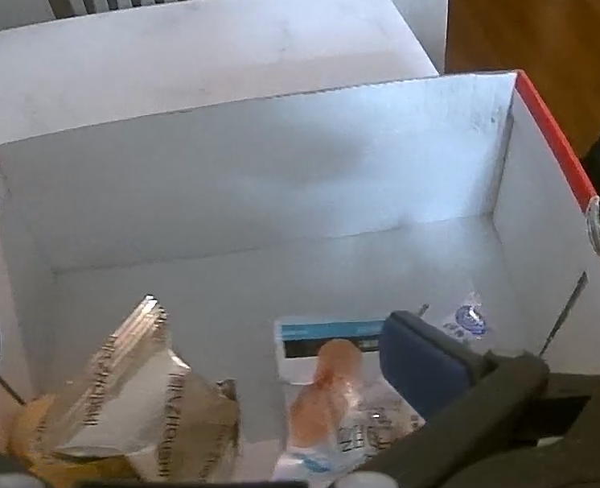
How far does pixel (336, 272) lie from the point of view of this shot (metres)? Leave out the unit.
0.349
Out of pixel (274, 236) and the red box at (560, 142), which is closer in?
red box at (560, 142)
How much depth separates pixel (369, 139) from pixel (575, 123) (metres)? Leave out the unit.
1.214
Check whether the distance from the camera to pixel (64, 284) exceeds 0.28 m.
Yes.
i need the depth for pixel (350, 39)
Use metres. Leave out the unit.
0.501
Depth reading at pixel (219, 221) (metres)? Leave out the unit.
0.340
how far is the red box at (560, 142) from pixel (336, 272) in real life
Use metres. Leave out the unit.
0.150
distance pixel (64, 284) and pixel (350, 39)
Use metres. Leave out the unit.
0.317
